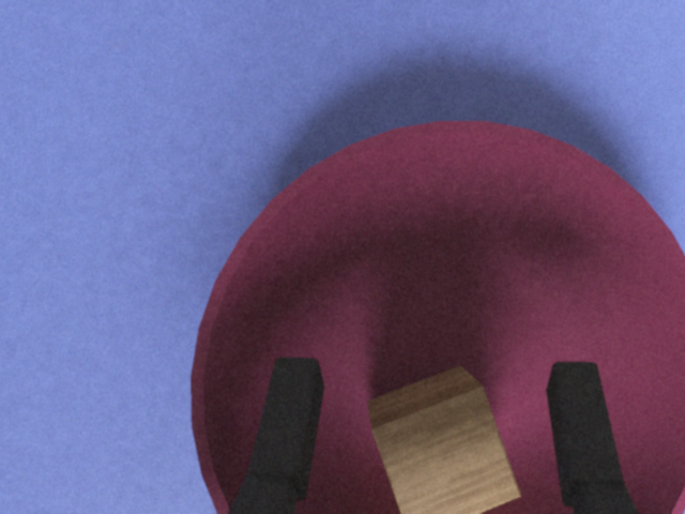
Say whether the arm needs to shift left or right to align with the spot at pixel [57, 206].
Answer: That's left.
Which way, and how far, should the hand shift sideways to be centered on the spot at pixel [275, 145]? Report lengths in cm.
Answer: That's 4.9 centimetres left.
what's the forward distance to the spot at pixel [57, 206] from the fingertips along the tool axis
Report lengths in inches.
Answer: It's 1.8 inches.
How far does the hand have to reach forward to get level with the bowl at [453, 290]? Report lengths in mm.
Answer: Roughly 39 millimetres ahead of the tips.
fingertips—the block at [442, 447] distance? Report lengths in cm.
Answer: I'd put it at 1.9 centimetres.
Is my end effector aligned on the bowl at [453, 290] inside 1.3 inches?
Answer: yes
